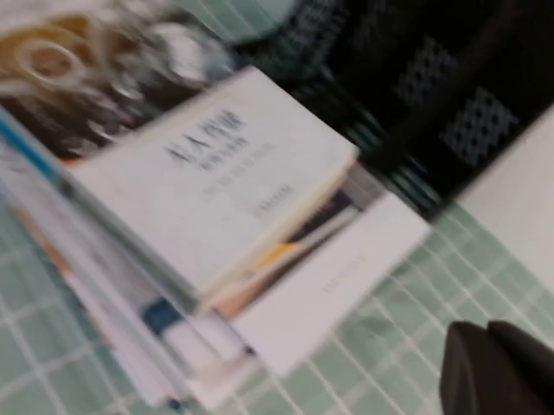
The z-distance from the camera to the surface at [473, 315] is 49.7cm.
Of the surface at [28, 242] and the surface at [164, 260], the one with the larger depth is the surface at [28, 242].
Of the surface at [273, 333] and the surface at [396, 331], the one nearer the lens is the surface at [273, 333].
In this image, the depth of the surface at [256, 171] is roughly 35.7cm.
